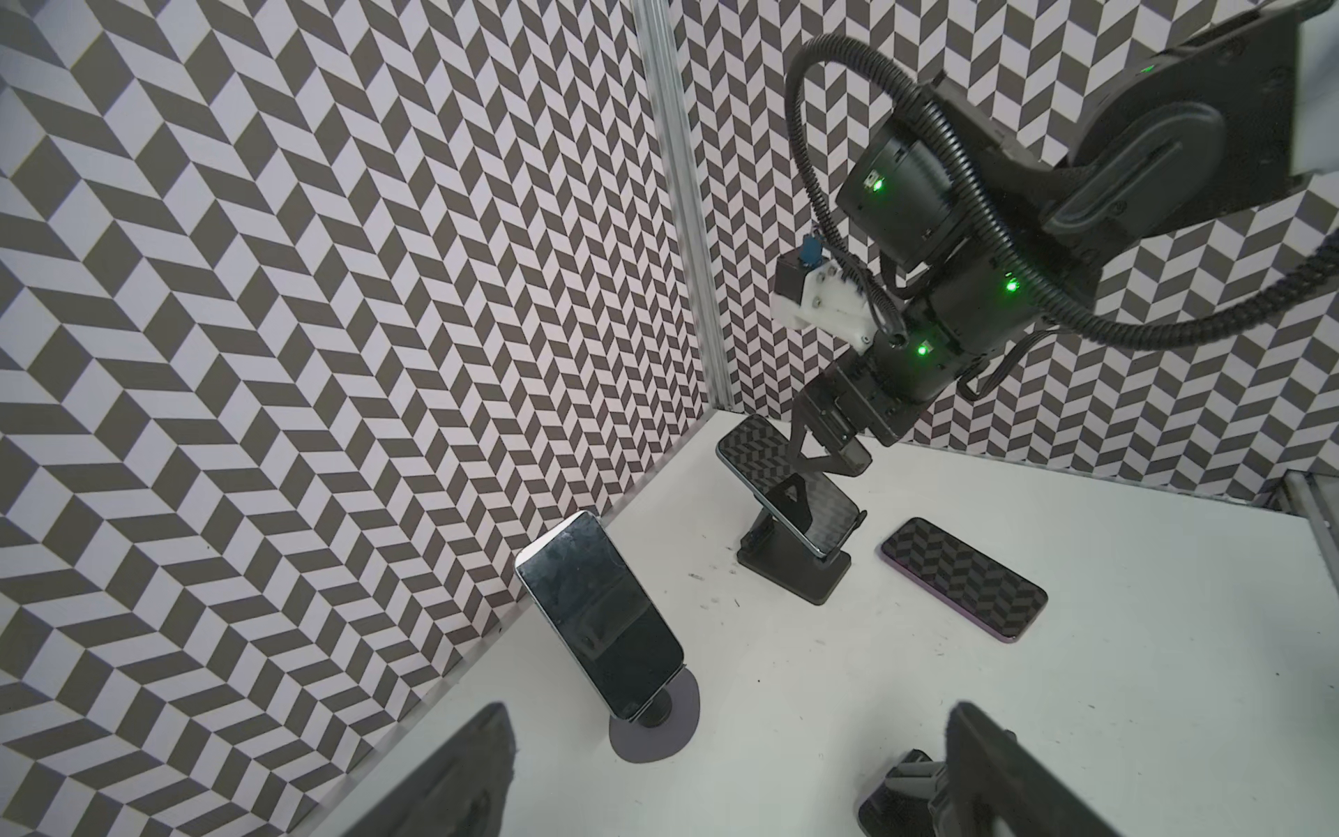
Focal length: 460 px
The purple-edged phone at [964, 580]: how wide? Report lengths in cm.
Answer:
6.5cm
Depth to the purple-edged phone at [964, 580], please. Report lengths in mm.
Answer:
465mm
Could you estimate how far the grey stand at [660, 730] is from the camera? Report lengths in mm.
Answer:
408mm
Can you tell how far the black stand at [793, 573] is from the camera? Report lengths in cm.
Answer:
51.0cm
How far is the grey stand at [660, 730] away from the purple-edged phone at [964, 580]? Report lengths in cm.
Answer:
31.7cm
